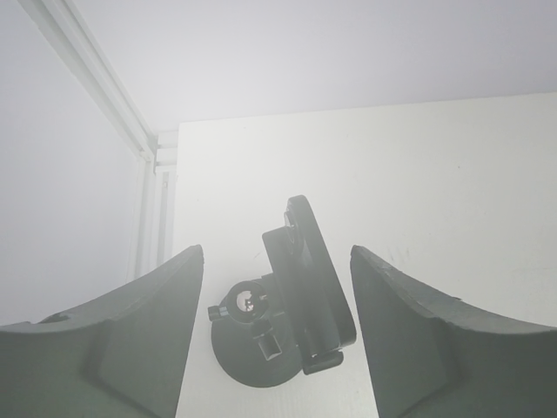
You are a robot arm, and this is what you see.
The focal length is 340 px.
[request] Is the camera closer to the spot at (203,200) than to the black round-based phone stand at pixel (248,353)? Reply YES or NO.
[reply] NO.
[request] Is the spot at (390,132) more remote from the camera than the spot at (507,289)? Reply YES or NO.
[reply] YES.
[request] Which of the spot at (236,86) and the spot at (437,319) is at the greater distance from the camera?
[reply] The spot at (236,86).
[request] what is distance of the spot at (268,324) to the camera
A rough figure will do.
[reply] 9 in.
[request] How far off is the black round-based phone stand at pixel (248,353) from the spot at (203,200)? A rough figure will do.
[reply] 8 in.
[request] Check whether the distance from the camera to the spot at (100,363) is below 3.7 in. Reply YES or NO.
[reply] YES.
